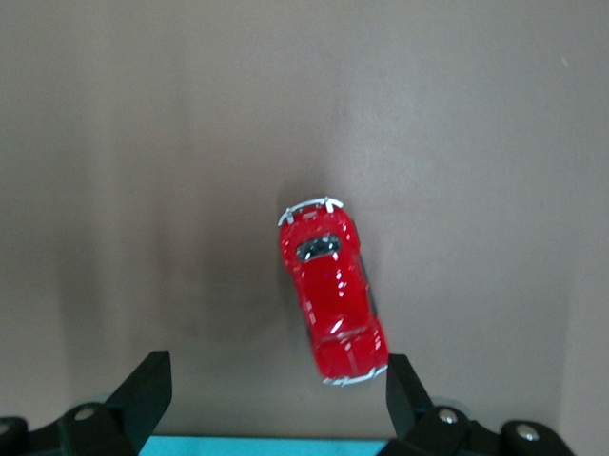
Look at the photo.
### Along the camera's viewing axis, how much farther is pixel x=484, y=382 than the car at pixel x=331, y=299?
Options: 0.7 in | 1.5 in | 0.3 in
1.5 in

